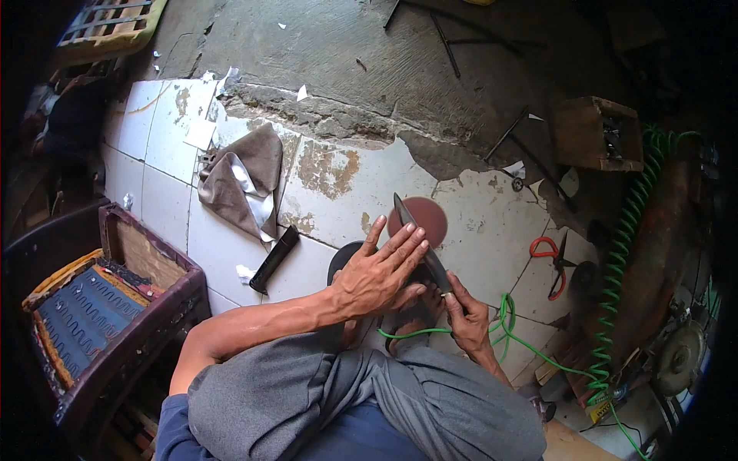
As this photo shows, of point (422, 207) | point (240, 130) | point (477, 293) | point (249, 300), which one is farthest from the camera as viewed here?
point (249, 300)

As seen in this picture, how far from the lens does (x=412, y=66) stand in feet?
1.266

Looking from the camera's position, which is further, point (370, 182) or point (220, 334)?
point (370, 182)

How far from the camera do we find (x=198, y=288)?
1.806ft

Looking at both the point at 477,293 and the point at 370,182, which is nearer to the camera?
the point at 370,182

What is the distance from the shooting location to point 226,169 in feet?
1.465

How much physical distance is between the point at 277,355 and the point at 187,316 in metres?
0.483

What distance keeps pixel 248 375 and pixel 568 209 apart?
693 millimetres

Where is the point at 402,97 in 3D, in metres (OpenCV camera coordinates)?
(0.073, -0.278, 0.412)

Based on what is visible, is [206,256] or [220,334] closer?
[220,334]

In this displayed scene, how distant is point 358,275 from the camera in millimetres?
331

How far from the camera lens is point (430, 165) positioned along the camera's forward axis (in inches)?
17.35

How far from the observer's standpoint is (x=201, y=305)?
1.884ft

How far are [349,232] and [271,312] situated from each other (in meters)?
0.249

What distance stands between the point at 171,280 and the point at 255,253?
0.393m

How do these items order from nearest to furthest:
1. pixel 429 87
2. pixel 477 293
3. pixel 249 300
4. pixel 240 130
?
pixel 429 87 → pixel 240 130 → pixel 477 293 → pixel 249 300

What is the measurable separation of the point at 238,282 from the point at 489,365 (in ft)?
2.046

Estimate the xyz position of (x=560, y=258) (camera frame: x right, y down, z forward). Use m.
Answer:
(0.500, 0.059, 0.454)

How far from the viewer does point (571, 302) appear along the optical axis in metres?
0.484

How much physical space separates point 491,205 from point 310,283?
451 mm

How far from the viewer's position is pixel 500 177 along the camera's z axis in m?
0.427

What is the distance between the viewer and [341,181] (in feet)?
1.542

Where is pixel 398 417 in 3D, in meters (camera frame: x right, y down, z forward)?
(0.050, 0.279, 0.282)
